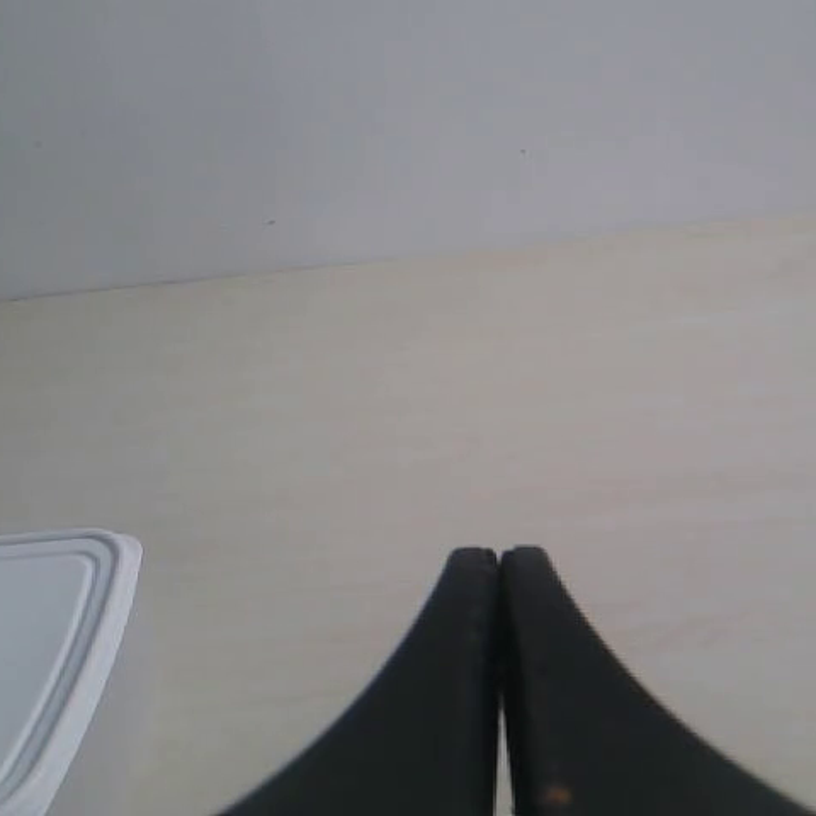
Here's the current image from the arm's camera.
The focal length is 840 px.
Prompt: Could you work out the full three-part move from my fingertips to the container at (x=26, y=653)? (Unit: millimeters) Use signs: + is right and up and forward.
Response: [-150, -105, +125]

